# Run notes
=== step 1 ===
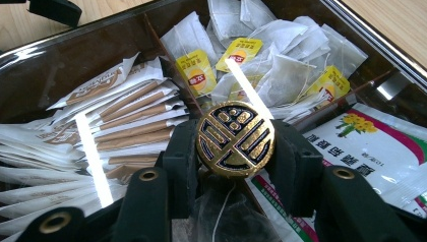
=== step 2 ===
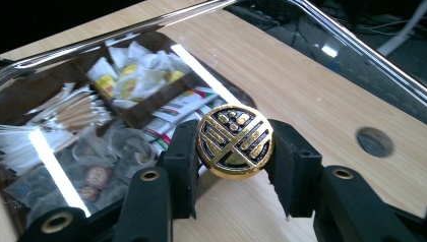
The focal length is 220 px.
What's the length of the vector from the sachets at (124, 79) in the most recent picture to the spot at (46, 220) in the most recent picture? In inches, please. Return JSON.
{"answer_in": 10.3}
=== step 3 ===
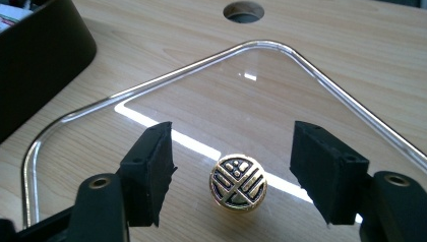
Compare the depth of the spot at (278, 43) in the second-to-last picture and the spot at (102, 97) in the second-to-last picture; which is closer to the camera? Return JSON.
{"answer": "spot at (102, 97) in the second-to-last picture"}
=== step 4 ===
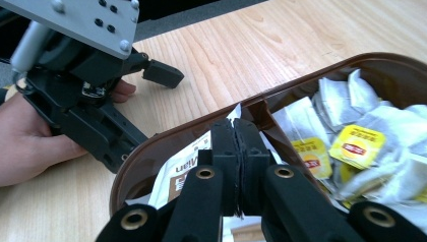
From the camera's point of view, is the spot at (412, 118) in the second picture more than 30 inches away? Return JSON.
{"answer": false}
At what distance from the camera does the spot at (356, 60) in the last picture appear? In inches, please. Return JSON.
{"answer_in": 7.2}
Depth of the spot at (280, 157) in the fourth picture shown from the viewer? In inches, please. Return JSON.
{"answer_in": 6.7}
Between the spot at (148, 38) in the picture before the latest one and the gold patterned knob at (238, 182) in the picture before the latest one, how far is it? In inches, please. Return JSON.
{"answer_in": 7.8}
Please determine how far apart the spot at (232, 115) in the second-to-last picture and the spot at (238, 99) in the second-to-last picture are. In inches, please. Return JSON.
{"answer_in": 0.7}
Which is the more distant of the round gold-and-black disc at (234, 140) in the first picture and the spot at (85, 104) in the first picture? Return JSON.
{"answer": "spot at (85, 104) in the first picture"}
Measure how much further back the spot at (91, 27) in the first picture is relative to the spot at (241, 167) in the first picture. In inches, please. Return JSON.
{"answer_in": 2.5}
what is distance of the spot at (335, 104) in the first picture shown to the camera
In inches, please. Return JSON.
{"answer_in": 5.6}
